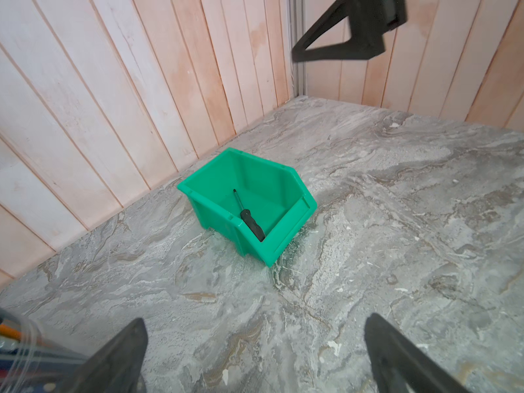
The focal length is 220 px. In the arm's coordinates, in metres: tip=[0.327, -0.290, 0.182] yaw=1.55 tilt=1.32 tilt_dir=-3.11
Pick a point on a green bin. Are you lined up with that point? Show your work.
Green bin: at (273, 194)
Spot straight below the gripper: below the image
Offset right in the image ≈ 0.004 m
Offset up in the image ≈ 0.259 m
Image right, in the arm's axes = (cos(yaw), sin(yaw)) = (cos(1.55), sin(1.55)) = (0.021, 1.000)
Image up, in the arm's axes = (-sin(yaw), cos(yaw)) = (-1.000, 0.021)
Move = offset right * image right + offset up * image up = 0.004 * (0.021, 1.000) + 0.259 * (-1.000, 0.021) = (-0.259, 0.009) m
Target = tip + move = (0.327, -0.290) + (-0.259, 0.009) = (0.068, -0.281) m
Distance to move = sqrt((-0.259)^2 + 0.009^2) = 0.259 m
Lined up (within 0.02 m)? 0.259 >= 0.02, so no
